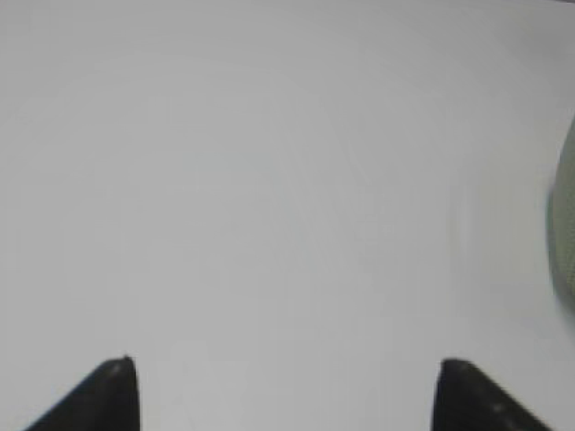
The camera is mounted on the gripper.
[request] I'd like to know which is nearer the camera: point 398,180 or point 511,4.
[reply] Point 398,180.
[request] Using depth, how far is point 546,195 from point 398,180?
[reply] 0.103 meters.
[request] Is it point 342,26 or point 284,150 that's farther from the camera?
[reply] Point 342,26.
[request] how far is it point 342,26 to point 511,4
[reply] 0.174 meters.
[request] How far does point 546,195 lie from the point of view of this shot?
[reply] 0.478 meters.
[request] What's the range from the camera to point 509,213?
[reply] 0.460 meters.
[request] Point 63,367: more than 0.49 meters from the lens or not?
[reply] No.
